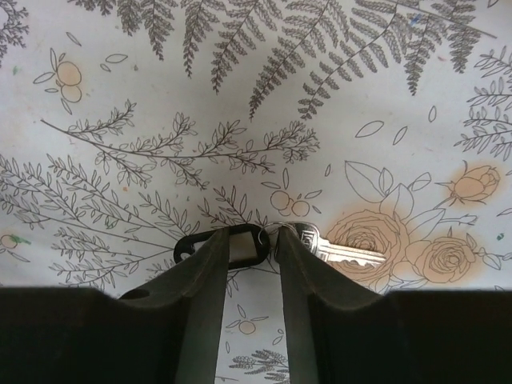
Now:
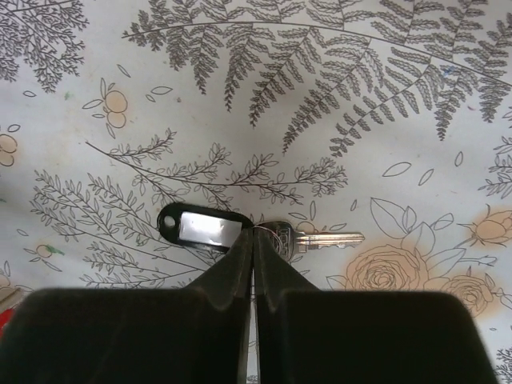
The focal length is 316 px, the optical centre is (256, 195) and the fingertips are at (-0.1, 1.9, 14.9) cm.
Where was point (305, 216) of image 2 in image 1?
[278, 185]
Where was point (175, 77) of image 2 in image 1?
[129, 43]
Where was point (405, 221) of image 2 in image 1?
[381, 183]
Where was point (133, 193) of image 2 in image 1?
[96, 172]
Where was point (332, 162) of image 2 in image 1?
[302, 125]
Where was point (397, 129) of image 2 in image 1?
[366, 85]
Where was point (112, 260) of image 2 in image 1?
[82, 246]
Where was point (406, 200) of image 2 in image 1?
[382, 161]
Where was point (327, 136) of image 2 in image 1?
[295, 97]
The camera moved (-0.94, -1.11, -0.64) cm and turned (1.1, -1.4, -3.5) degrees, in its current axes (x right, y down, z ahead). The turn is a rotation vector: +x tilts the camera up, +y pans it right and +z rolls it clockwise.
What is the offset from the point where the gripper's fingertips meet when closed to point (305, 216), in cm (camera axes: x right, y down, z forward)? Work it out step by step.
In image 1: (278, 185)
Lens distortion: small
Corrected for the turn = (278, 185) rotated by (-1.1, 1.4, 3.5) degrees = (286, 193)
Shift in y = 193 - 216 = -23 px
Pixels from centre = 193 - 195 = -2 px
Depth = (focal length * move down - pixels from centre * move ahead) / shift = (316 * (-1.11) - (-2) * (-0.64)) / (-23) = (-350.76 - 1.28) / (-23) = -352.04 / (-23) = 15.3 cm
Right of the camera = (x - centre x) * depth / focal length = (305 - 256) * 15.3 / 316 = 2.4 cm
Down from the camera = (y - centre y) * depth / focal length = (216 - 195) * 15.3 / 316 = 1.0 cm
From the fingertips = (right, down, depth) - fingertips = (2.4, 1.0, 15.3) - (-0.1, 1.9, 14.9) = (2.5, -0.9, 0.4) cm
Between the fingers? maybe
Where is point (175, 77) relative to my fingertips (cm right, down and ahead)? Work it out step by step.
In image 1: (129, 43)
Lens distortion: small
Corrected for the turn = (129, 43) rotated by (-1.1, 1.4, 3.5) degrees = (148, 45)
Shift in y = 45 - 77 = -32 px
Pixels from centre = 45 - 195 = -150 px
Depth = (focal length * move down - pixels from centre * move ahead) / shift = (316 * (-1.11) - (-150) * (-0.64)) / (-32) = (-350.76 - 96) / (-32) = -446.76 / (-32) = 14.0 cm
Right of the camera = (x - centre x) * depth / focal length = (175 - 256) * 14.0 / 316 = -3.6 cm
Down from the camera = (y - centre y) * depth / focal length = (77 - 195) * 14.0 / 316 = -5.2 cm
From the fingertips = (right, down, depth) - fingertips = (-3.6, -5.2, 14.0) - (-0.1, 1.9, 14.9) = (-3.5, -7.1, -0.9) cm
Between the fingers? no
